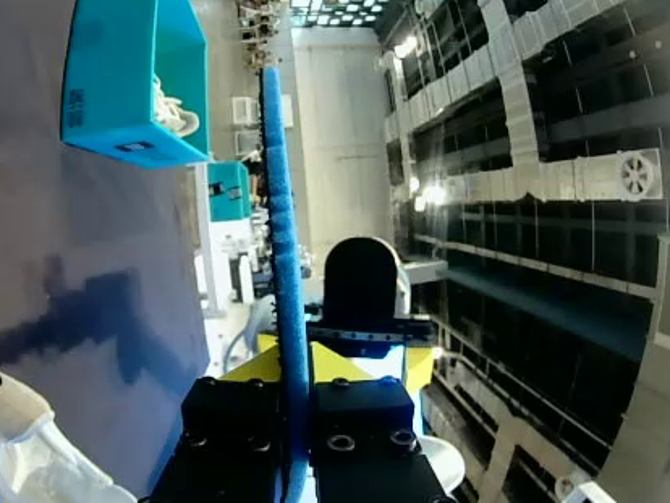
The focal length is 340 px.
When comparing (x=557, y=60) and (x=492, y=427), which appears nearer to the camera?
(x=557, y=60)

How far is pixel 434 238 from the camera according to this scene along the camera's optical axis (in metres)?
8.248

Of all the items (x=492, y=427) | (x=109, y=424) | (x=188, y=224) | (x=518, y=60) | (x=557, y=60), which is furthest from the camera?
(x=492, y=427)

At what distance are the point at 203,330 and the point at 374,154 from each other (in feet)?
26.823

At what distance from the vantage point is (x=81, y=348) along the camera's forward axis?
35.1 cm

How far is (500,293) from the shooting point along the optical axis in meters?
5.828

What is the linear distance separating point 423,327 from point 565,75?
6.053m

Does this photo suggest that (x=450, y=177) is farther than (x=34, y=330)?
Yes

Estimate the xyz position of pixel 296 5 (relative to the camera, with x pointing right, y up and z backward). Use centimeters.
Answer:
(-85.6, 630.0, -713.2)

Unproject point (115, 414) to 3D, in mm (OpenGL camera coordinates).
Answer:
(-324, -264, -403)

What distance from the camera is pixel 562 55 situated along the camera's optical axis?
4027 mm

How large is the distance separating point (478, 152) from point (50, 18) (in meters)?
7.290

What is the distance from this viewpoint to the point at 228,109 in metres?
5.737

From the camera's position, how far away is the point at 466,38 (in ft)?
19.219

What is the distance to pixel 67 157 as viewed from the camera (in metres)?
0.336

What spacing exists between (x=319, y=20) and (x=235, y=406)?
9.809 m

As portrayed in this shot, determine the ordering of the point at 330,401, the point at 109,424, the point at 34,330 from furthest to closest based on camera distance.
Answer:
1. the point at 109,424
2. the point at 34,330
3. the point at 330,401

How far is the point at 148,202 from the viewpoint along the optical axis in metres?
0.642

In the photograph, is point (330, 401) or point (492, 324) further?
point (492, 324)

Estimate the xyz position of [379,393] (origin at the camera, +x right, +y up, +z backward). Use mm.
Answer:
(11, -34, -76)

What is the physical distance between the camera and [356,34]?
806.8 cm

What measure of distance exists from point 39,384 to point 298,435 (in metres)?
0.365

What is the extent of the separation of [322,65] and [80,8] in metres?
8.967
